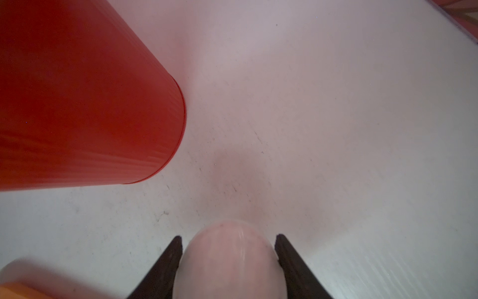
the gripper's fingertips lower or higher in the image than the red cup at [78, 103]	lower
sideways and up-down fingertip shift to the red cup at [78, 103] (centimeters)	left: 6.1; up: 7.3
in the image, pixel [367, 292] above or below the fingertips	below
